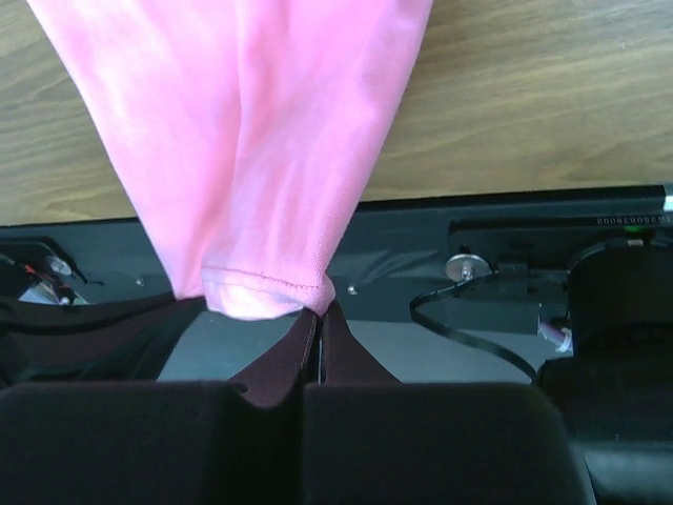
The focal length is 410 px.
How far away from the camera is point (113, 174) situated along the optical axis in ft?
1.05

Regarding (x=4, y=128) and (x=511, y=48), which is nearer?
(x=511, y=48)

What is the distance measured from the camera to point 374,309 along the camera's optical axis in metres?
0.35

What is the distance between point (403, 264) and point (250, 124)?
15.0 centimetres

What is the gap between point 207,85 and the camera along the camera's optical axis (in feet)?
0.71

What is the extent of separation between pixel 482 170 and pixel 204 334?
38.3 centimetres

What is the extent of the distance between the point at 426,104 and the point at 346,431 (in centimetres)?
20.3

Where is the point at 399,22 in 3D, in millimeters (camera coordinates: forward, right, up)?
(166, 24, 94)

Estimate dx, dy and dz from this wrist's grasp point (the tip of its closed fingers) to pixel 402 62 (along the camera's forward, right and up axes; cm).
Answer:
(2.1, 3.2, 9.9)

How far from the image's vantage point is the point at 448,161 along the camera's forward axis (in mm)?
229

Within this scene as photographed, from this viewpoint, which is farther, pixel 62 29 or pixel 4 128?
pixel 4 128

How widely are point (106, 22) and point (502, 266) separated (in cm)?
26.9

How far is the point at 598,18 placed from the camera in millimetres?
162

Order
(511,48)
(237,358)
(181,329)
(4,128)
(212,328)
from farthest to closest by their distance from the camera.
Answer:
(237,358) → (212,328) → (4,128) → (181,329) → (511,48)

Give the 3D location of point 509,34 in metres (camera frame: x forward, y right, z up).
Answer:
(0.175, 0.073, 0.094)

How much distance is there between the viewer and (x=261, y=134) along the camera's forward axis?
204 mm

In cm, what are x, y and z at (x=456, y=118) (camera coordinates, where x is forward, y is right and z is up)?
(20.9, 6.0, 6.9)

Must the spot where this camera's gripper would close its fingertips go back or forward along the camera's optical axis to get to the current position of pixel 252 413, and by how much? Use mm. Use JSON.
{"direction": "back", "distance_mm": 106}

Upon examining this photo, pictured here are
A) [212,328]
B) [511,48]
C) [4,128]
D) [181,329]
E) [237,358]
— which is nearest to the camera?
[511,48]

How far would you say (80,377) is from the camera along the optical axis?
0.19 metres

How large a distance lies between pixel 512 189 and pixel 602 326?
0.08 meters

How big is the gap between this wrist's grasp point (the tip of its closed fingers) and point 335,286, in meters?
0.19

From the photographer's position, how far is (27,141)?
0.32 meters

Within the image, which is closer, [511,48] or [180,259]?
[511,48]

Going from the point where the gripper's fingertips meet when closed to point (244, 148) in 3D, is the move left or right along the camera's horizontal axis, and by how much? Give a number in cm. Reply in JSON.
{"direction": "left", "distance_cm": 4.2}

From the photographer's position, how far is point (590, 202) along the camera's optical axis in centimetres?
22.3

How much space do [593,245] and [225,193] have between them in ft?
0.67
